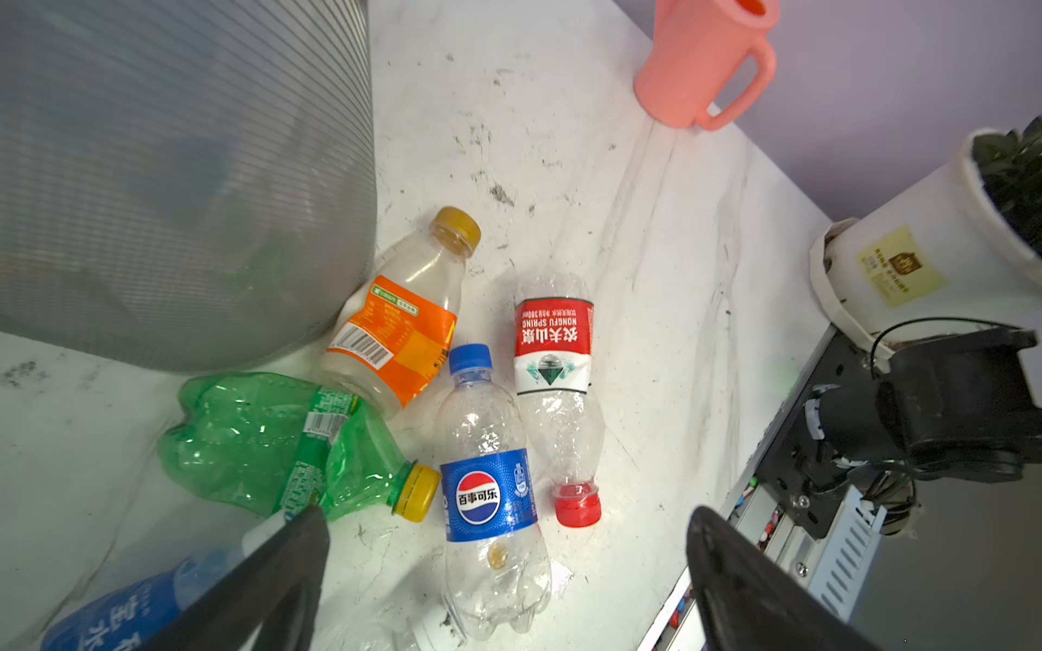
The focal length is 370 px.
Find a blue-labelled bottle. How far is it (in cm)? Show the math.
Pixel: (497, 561)
Edges: (444, 494), (533, 488)
Apparent size = √((533 − 444)² + (494 − 488)²) = 89 px
True size ≈ 5.5 cm
Distance = focal length × true size / apparent size = 370 × 5.5 / 89 = 22.9 cm
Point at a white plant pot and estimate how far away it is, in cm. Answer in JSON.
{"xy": [935, 256], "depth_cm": 32.7}
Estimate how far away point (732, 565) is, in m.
0.08
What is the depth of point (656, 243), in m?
0.39
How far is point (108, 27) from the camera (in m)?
0.09
